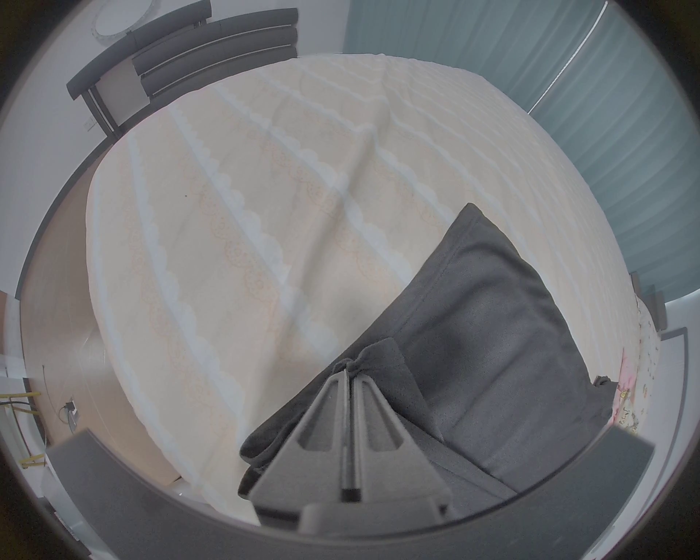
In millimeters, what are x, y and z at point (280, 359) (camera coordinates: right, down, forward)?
(-42, 48, 108)

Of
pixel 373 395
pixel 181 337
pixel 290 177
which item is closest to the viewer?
pixel 373 395

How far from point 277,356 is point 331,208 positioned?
0.363 feet

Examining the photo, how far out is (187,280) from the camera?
0.362 ft

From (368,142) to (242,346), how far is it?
0.212 metres

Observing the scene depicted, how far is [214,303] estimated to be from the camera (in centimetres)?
11.0

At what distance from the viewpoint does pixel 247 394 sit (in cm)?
9.9

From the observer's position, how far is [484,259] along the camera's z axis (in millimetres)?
140

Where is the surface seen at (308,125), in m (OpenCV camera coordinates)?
(-0.045, -0.172, 0.170)

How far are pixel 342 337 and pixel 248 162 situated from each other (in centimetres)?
17.2

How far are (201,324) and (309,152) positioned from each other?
0.556 ft

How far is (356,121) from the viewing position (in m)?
0.182

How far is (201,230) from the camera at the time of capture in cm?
12.1

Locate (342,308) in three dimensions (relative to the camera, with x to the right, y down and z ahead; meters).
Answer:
(-0.005, 0.018, 0.124)

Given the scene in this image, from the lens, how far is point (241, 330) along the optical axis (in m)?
0.109

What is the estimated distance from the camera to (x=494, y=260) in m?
0.141

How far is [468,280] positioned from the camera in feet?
0.442

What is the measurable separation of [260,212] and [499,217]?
0.242 meters

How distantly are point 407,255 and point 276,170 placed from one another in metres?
0.133

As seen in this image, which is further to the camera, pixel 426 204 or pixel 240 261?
pixel 426 204

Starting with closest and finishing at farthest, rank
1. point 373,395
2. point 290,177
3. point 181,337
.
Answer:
point 373,395 < point 181,337 < point 290,177

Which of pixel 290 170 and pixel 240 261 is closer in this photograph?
pixel 240 261

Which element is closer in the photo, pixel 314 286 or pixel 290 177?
pixel 314 286
